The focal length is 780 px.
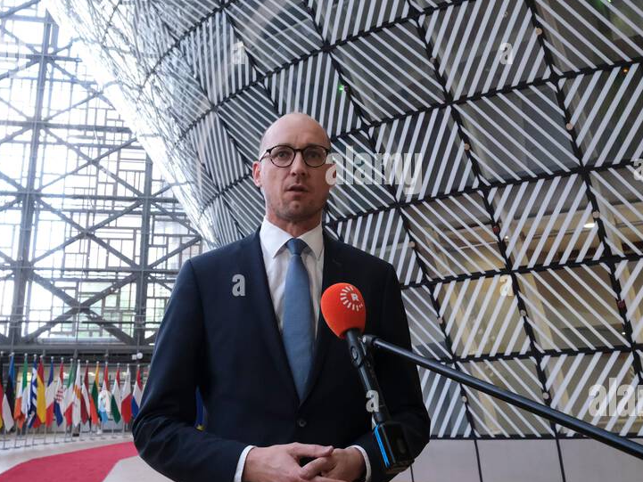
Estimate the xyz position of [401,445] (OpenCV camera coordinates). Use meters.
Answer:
(0.18, 0.46, 1.76)

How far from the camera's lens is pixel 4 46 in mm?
48017

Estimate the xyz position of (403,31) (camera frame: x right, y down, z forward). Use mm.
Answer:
(1578, -4019, 14756)

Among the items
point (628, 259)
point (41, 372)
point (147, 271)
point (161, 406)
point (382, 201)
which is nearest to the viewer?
point (161, 406)

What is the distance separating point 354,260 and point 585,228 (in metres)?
12.4

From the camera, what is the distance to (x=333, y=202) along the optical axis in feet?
56.2

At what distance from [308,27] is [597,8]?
5684 millimetres

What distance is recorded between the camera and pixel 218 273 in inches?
100

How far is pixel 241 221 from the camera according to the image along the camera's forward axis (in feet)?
68.7

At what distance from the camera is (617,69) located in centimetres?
1311

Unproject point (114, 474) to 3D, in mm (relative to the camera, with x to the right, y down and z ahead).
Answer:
(-4813, 5456, 18882)

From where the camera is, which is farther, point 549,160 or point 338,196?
point 338,196

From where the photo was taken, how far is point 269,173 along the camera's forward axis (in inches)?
102

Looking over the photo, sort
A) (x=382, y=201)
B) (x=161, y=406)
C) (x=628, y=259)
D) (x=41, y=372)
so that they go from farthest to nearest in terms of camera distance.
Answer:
(x=41, y=372) > (x=382, y=201) > (x=628, y=259) > (x=161, y=406)

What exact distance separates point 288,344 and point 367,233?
14.3 meters

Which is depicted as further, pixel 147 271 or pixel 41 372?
pixel 147 271

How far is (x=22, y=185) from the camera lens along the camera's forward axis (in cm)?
4649

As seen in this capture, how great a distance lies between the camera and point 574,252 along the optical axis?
14202mm

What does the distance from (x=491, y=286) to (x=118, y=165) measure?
1454 inches

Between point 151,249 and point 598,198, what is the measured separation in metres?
37.1

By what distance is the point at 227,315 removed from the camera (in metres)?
2.48

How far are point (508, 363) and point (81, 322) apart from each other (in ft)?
116

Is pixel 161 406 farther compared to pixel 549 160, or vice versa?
pixel 549 160
